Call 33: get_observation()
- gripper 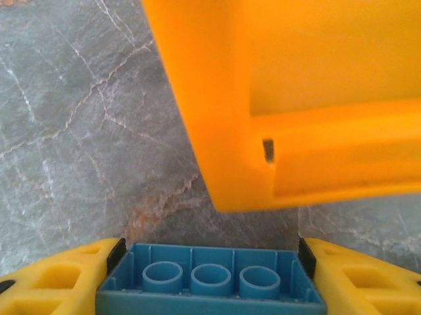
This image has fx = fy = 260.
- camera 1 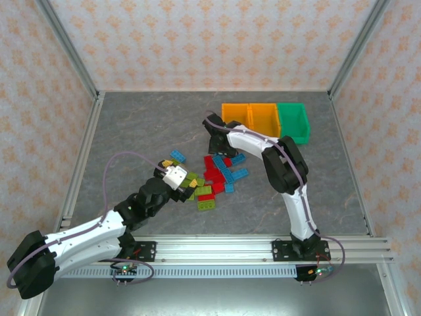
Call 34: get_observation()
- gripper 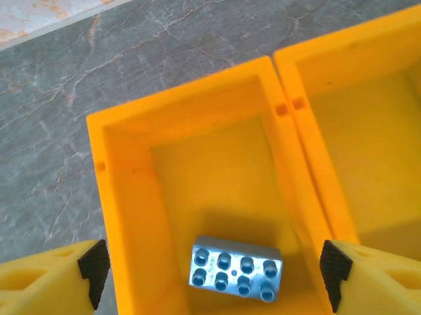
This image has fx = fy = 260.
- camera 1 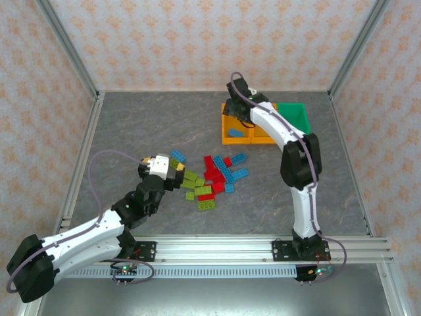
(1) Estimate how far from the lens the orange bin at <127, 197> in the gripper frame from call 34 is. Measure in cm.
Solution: 16.4 centimeters.
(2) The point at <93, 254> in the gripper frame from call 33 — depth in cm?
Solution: 7.7 centimeters.
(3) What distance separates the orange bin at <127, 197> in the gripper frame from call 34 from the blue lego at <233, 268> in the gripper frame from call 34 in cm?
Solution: 8.9 centimeters.
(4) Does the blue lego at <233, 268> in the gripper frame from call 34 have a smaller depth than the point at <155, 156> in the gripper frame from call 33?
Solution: No.
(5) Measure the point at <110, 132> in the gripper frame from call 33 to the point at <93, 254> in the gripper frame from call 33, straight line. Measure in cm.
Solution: 4.5 centimeters.
